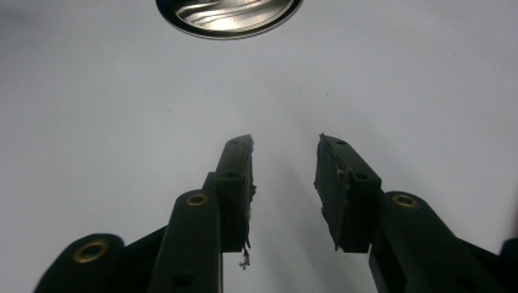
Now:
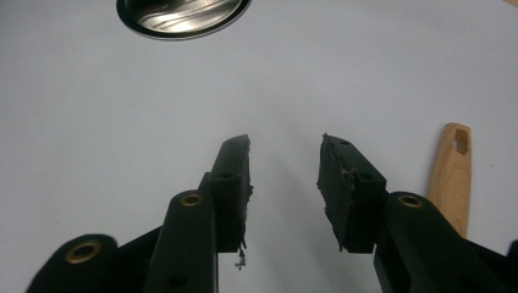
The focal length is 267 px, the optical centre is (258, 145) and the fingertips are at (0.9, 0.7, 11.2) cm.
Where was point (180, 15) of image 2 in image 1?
[223, 10]
